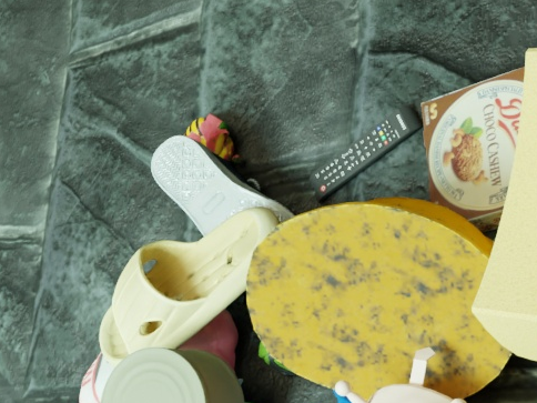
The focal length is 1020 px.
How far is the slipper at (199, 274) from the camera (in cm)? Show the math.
Opposite edges: (102, 353), (269, 209)
Physical size parallel to the image plane ≈ 23.1 cm
Size in the image = √((269 − 102)² + (353 − 209)²) = 221 px
Distance from the camera = focal length × physical size / size in the image = 1020 × 23.1 / 221 = 106.6 cm
